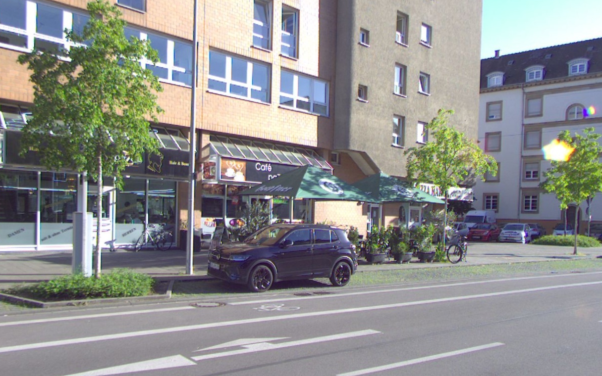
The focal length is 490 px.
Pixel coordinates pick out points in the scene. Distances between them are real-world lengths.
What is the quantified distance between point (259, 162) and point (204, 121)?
111 inches

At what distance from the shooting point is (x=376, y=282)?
45.1ft

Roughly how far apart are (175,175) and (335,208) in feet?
33.5

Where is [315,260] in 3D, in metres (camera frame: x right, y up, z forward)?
(0.35, -1.80, 12.52)

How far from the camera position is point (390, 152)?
27087mm

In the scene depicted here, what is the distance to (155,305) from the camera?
9286mm

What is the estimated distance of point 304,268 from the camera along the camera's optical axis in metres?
12.2

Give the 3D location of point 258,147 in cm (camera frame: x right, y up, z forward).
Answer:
(-189, 174, 2182)

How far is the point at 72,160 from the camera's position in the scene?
10.3 m

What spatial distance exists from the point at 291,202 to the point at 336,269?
1113 cm

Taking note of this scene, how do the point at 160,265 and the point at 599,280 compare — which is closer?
the point at 160,265

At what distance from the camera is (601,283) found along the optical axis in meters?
14.2

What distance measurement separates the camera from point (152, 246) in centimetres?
1860

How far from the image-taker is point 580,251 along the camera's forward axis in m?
27.1

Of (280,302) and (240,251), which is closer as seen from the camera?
(280,302)

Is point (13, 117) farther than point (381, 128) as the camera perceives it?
No

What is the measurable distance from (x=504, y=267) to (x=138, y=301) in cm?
1413

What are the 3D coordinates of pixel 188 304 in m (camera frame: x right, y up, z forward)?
(-2.24, -2.21, 9.48)

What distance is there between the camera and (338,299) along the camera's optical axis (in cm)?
1051

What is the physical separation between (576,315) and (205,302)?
680cm

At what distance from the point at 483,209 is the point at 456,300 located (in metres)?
41.4

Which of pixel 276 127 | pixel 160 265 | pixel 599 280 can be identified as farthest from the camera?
pixel 276 127

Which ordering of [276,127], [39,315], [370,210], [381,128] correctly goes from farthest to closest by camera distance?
[370,210] > [381,128] > [276,127] > [39,315]
